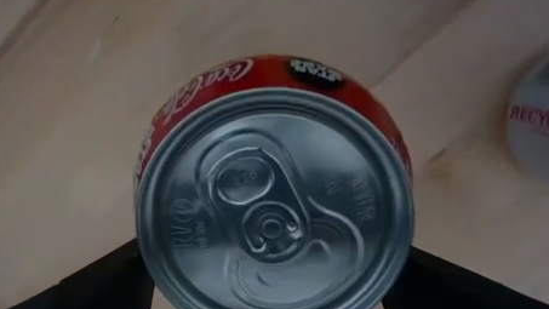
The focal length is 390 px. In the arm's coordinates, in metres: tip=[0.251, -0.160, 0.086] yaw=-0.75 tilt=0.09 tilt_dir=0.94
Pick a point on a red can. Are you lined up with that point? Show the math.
Red can: at (274, 199)
Spot straight below the gripper: (268, 255)
Offset right in the picture ≈ -0.002 m
Offset up in the picture ≈ 0.024 m
Picture right, in the arm's axes = (cos(yaw), sin(yaw)) = (cos(-0.75), sin(-0.75)) = (0.732, -0.682)
Picture up, in the arm's axes = (-sin(yaw), cos(yaw)) = (0.682, 0.732)
Move = offset right × picture right + offset up × picture up = -0.002 × (0.732, -0.682) + 0.024 × (0.682, 0.732) = (0.015, 0.019) m
Goal = tip + move = (0.251, -0.160) + (0.015, 0.019) = (0.266, -0.141) m
Distance to move = √(0.015² + 0.019²) = 0.024 m
Lined up (within 0.02 m)? 0.024 ≥ 0.02, so no
